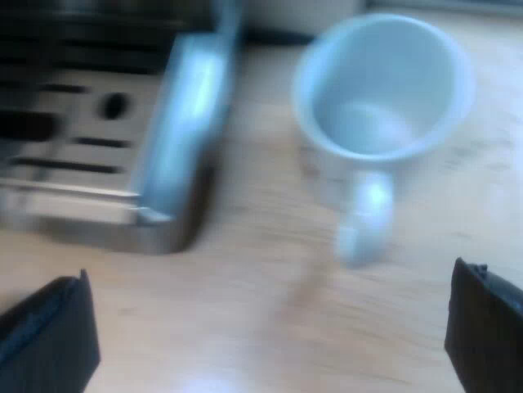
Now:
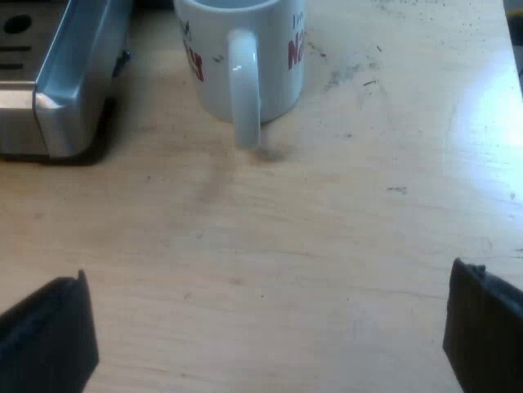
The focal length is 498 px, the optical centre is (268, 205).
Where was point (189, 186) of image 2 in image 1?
[282, 287]
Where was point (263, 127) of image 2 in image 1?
hidden
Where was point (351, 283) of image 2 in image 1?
out of view
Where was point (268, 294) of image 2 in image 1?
out of view
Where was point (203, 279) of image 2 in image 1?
out of view
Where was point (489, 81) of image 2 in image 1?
out of view
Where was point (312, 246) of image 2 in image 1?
[415, 378]
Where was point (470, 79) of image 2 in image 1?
out of view
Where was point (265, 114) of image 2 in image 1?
hidden
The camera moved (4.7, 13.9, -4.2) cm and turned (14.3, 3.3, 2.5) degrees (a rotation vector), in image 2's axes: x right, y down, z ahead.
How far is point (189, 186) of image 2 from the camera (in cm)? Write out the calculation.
In image 1: (282, 287)
Lens distortion: small
With the camera's turn undone = (282, 287) rotated by (-14.3, -3.3, -2.5) degrees = (260, 423)
Shift in y = 423 - 186 = 237 px
Pixels from centre = 423 - 205 = 218 px
Depth = (focal length × move down - pixels from centre × move ahead) / shift = (498 × 13.9 - 218 × (-4.2)) / 237 = (6922.2 - (-915.6)) / 237 = 7837.8 / 237 = 33.1 cm
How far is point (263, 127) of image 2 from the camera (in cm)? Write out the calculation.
In image 1: hidden, so can't triangulate
Depth ≈ 35.4 cm
